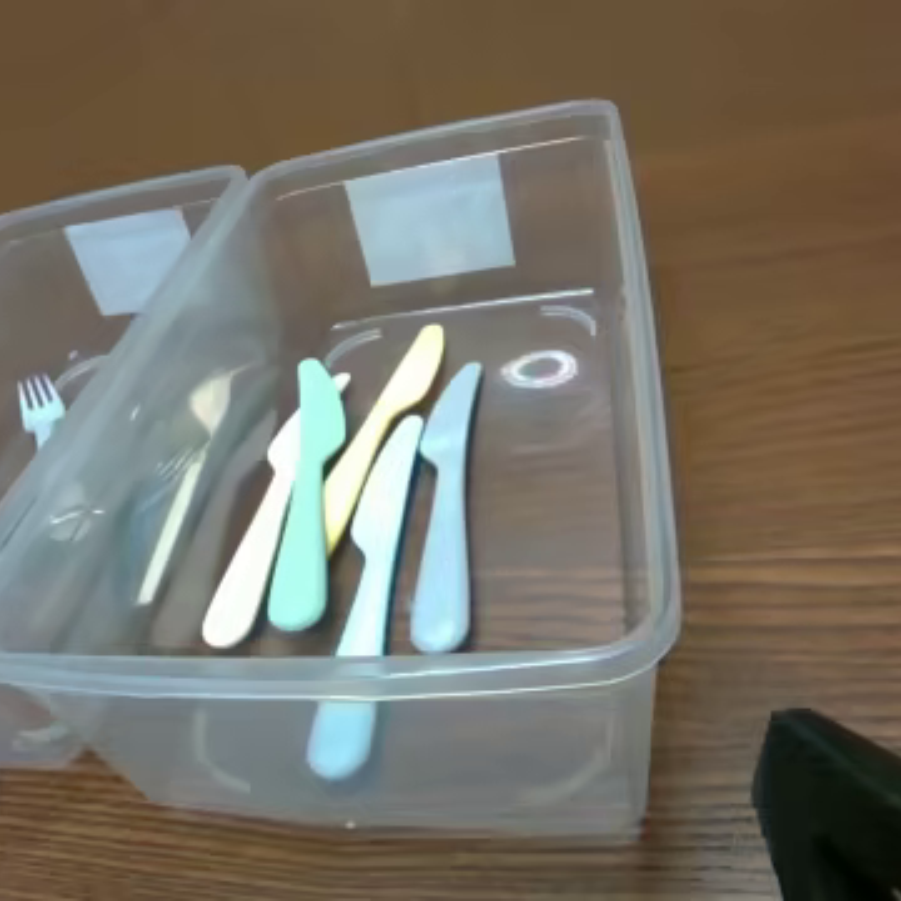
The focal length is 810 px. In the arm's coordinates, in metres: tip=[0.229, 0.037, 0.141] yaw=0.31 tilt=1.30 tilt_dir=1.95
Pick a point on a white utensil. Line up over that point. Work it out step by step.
White utensil: pixel (384, 501)
Spot straight below the gripper: below the picture
Offset right in the picture ≈ -0.031 m
Offset up in the picture ≈ 0.198 m
Picture right, in the arm's axes = (cos(yaw), sin(yaw)) = (cos(0.31), sin(0.31)) = (0.952, 0.305)
Picture up, in the arm's axes = (-sin(yaw), cos(yaw)) = (-0.305, 0.952)
Move = offset right · picture right + offset up · picture up = -0.031 · (0.952, 0.305) + 0.198 · (-0.305, 0.952) = (-0.090, 0.179) m
Target = tip + move = (0.229, 0.037) + (-0.090, 0.179) = (0.139, 0.216) m
Distance to move = √((-0.090)² + 0.179²) = 0.200 m
Lined up to begin with (within 0.02 m)? 0.200 ≥ 0.02, so no
